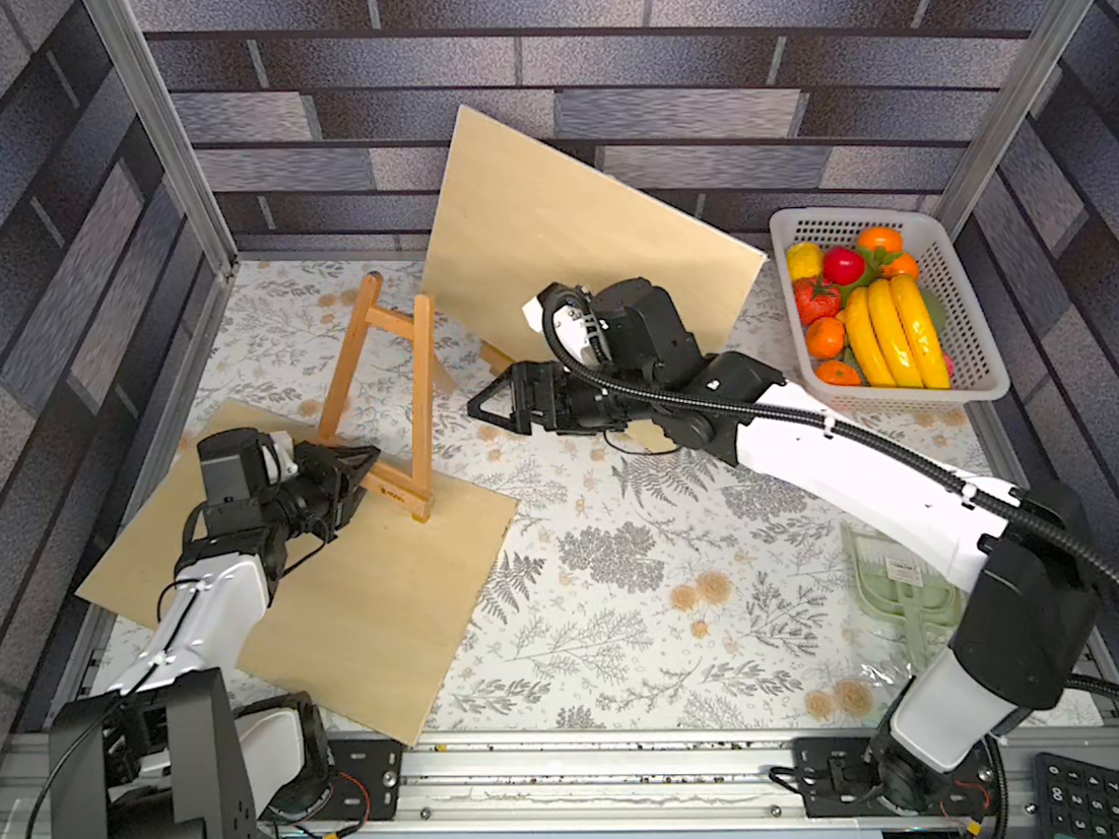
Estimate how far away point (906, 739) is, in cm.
64.1
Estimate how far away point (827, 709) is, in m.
0.80
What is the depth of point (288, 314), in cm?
116.2
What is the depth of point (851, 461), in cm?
51.2
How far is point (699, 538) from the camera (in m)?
0.92
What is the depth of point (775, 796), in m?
0.75
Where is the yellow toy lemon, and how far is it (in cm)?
(803, 260), 113.7 cm
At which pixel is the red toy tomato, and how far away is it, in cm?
(814, 304), 109.2 cm
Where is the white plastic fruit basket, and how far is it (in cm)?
(879, 311), 102.7 cm
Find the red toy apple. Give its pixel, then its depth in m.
(843, 265), 1.097 m
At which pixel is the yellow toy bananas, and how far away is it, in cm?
(896, 341), 100.4 cm
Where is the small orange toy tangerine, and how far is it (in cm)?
(827, 336), 105.9 cm
